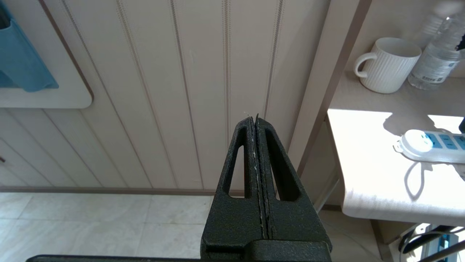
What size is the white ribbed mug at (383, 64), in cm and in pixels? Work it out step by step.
Real span ≈ 12.7 cm
Opposite edges: (368, 88), (400, 39)
Span in pixels = √((400 - 368)² + (88 - 39)²) = 59 px
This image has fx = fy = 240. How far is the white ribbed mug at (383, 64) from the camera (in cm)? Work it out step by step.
Distance = focal length × real span / span in pixels = 240 × 12.7 / 59 = 51.7 cm
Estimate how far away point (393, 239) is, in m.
0.98
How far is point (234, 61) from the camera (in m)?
0.62
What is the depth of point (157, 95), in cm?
71.4
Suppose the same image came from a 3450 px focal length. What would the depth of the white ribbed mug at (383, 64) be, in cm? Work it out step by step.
Distance = focal length × real span / span in pixels = 3450 × 12.7 / 59 = 742.6 cm
